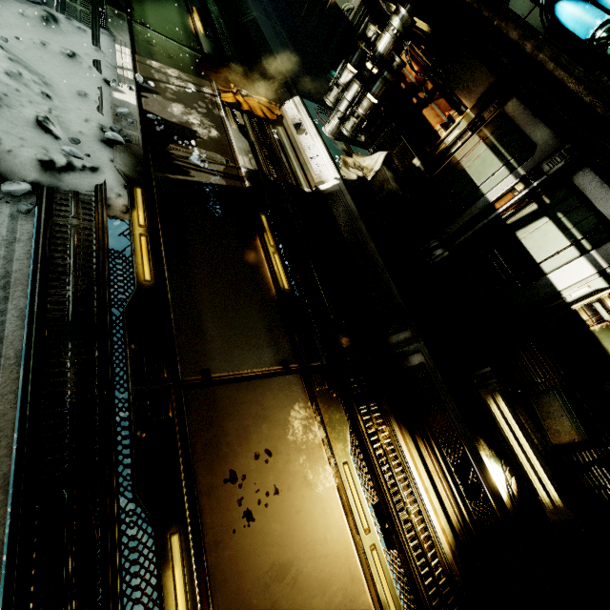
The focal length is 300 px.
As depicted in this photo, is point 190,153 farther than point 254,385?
Yes

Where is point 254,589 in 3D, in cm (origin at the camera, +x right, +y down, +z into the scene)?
(-39, 217, 233)

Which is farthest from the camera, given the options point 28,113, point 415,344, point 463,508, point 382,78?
point 382,78

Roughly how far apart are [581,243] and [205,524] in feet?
19.6

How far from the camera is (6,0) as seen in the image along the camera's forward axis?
4113 mm

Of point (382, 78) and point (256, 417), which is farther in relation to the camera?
point (382, 78)

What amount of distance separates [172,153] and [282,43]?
7.07 meters

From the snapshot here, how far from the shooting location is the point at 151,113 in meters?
4.67

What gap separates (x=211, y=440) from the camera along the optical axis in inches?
107

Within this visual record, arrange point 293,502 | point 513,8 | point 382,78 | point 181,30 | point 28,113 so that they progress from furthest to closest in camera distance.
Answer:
1. point 181,30
2. point 513,8
3. point 382,78
4. point 28,113
5. point 293,502

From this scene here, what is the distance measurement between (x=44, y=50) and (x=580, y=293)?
8.21 metres

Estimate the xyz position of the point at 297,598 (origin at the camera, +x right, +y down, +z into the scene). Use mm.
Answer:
(-57, 2348, 2443)

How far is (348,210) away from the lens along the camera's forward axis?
5730 millimetres

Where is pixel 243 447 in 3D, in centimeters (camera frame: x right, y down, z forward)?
(-57, 132, 283)

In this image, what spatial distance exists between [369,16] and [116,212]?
941 cm

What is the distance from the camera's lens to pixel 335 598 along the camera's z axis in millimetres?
2582

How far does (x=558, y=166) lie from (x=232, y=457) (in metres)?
6.02

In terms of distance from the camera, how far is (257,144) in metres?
5.85

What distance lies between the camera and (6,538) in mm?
3156

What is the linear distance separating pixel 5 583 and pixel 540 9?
7.54 metres

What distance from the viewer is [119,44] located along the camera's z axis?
5.12 meters

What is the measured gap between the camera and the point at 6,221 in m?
2.76

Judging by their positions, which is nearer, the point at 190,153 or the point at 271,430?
the point at 271,430
